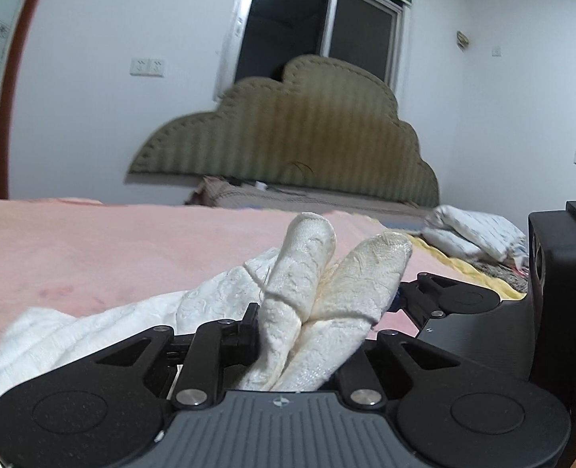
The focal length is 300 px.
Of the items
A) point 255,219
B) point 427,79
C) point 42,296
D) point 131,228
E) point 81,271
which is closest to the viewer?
point 42,296

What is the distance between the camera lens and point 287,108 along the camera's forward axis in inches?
60.98

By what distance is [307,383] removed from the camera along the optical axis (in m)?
0.07

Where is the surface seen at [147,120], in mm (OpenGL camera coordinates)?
(-713, 586, -1332)

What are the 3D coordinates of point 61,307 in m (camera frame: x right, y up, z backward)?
(-0.261, -0.083, -0.266)

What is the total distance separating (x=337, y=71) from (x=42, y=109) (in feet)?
5.61

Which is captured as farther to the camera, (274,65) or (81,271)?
(274,65)

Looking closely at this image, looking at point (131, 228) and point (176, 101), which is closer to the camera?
point (131, 228)

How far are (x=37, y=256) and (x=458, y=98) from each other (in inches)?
109.66

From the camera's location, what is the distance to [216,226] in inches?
25.03

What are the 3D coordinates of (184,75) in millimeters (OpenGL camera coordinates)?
(-532, 833, -1336)

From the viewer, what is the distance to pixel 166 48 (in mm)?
1252

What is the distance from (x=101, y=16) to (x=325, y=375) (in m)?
1.83

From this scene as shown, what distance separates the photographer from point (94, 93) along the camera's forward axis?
117.5 cm

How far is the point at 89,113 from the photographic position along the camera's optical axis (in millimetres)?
1198

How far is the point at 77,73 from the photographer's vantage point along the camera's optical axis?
1.10 m

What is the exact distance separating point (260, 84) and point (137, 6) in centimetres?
85.1

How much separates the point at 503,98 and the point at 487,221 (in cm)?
143.5

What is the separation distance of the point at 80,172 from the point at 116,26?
815 mm

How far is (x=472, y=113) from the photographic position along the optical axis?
6.433 feet

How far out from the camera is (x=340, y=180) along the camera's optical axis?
1.84 m

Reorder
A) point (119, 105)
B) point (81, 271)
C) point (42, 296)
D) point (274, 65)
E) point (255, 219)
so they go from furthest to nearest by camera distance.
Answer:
point (274, 65) → point (119, 105) → point (255, 219) → point (81, 271) → point (42, 296)

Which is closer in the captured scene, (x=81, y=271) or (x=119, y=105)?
(x=81, y=271)
